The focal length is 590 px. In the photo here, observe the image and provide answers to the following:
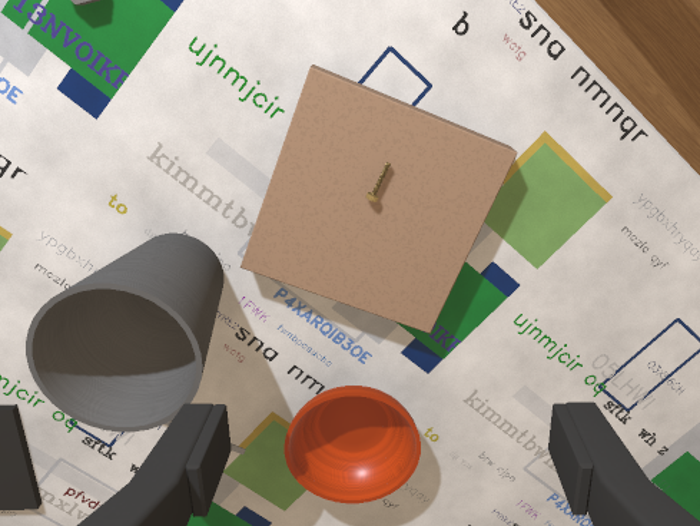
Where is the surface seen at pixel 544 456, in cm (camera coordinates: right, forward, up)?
(14.9, 44.9, -14.8)

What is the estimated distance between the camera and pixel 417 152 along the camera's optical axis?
341 mm

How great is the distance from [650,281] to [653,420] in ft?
0.382

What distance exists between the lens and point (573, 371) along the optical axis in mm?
420

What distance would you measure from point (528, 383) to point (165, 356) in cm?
24.9

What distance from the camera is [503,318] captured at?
405mm

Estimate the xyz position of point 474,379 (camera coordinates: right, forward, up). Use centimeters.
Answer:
(9.0, 42.4, -8.3)

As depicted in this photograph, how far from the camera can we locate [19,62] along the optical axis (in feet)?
1.147

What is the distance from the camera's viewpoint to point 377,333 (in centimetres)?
41.2

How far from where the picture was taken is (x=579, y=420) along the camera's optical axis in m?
0.108

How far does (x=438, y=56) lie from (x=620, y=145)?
127mm

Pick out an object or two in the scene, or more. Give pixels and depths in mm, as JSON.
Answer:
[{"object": "cup", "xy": [129, 337], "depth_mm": 372}, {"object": "bowl", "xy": [352, 445], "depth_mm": 443}, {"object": "box", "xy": [385, 235], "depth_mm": 362}, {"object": "bolt", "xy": [372, 194], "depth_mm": 347}]

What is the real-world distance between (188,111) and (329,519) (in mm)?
325

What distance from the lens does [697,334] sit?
1.331 ft

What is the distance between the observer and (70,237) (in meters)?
0.390
